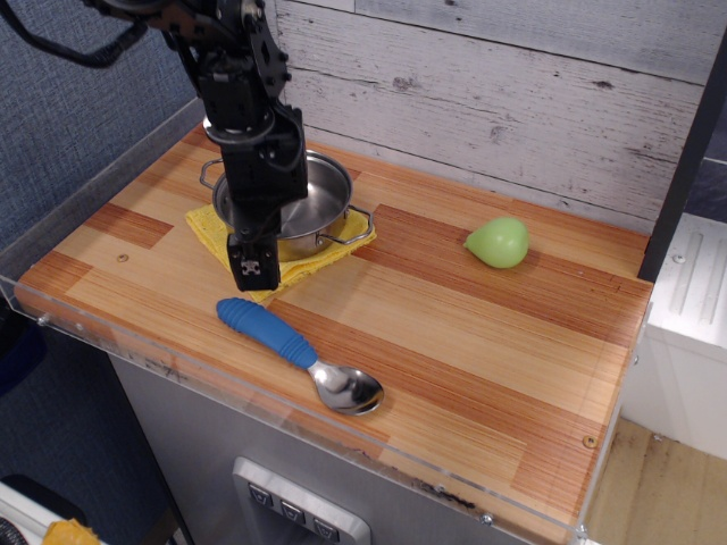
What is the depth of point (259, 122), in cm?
38.7
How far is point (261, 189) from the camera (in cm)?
41.1
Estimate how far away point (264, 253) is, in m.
0.411
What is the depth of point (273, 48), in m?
0.369
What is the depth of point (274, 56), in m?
0.373
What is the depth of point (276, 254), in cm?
41.5
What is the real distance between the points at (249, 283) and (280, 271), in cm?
2.5
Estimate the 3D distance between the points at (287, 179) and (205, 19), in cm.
12.3
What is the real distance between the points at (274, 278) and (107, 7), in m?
0.187
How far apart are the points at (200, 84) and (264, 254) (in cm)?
10.4
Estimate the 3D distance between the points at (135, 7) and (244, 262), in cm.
17.0
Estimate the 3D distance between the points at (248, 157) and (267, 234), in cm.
4.8
